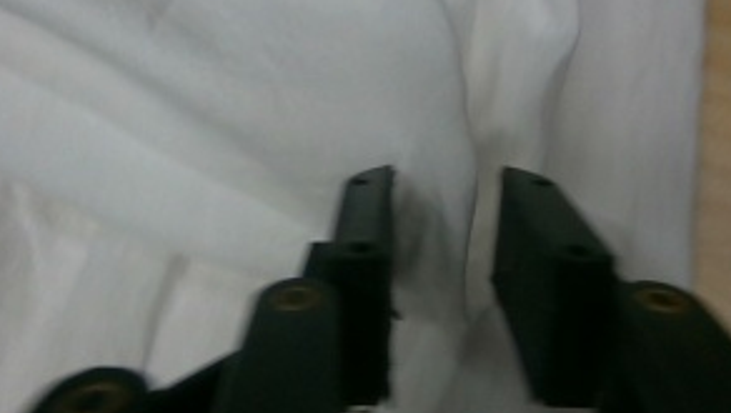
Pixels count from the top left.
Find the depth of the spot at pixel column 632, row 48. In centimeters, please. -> around 12.7cm
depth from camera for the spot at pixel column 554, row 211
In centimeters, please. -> around 8.4cm
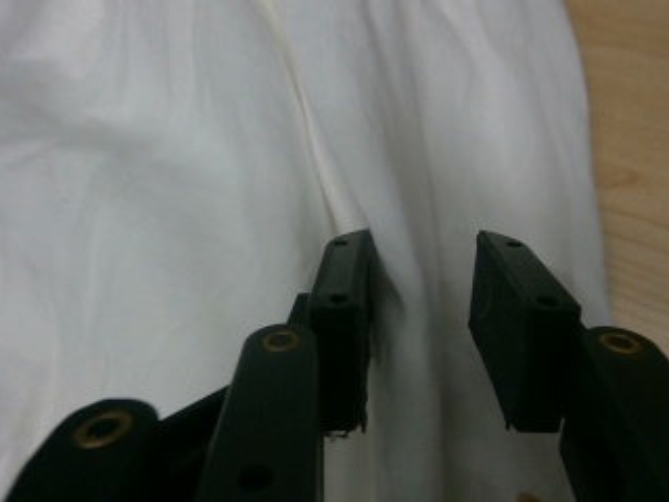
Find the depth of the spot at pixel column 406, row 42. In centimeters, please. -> around 15.9cm
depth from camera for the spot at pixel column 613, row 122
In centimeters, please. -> around 14.0cm
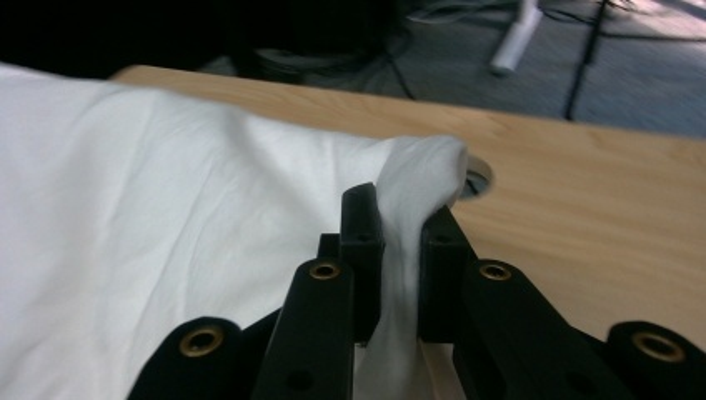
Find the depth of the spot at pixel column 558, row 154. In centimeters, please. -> around 28.2cm
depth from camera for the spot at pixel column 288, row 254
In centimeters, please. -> around 19.8cm
